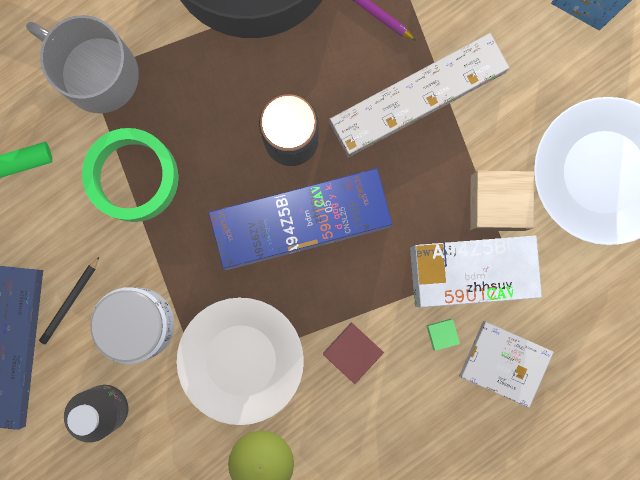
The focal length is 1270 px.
Operator: Say the depth of the cube seen at 443,334.
Robot: I'd estimate 5 ft.
Operator: Distance between the box seen at 300,219 and the bottle seen at 95,413 please
Robot: Close to 1 ft.
Operator: The box seen at 300,219 — depth?
Robot: I'd estimate 4 ft.
Operator: Estimate depth: point 38,180.
Robot: 5 ft.
Operator: depth from camera for the plate seen at 240,361
Robot: Somewhere near 5 ft.
Operator: Tell me how far into the scene the bottle seen at 95,413 sits, measured from the camera.
Robot: 4 ft, roughly.
Operator: Point 327,106 is how far from the camera?
Robot: 5 ft.
Operator: Estimate depth: point 614,217.
Robot: It's 5 ft away.
